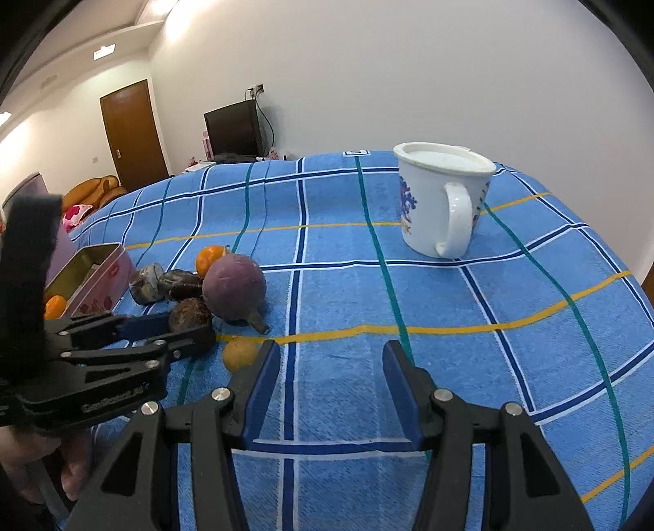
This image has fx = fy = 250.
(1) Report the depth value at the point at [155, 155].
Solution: 3072 mm
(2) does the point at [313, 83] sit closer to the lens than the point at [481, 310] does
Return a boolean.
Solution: false
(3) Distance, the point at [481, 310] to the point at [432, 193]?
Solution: 103 mm
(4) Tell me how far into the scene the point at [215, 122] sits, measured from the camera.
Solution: 1629 mm
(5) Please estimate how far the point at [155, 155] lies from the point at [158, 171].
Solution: 311 mm
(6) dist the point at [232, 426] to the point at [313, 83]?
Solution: 1582 mm
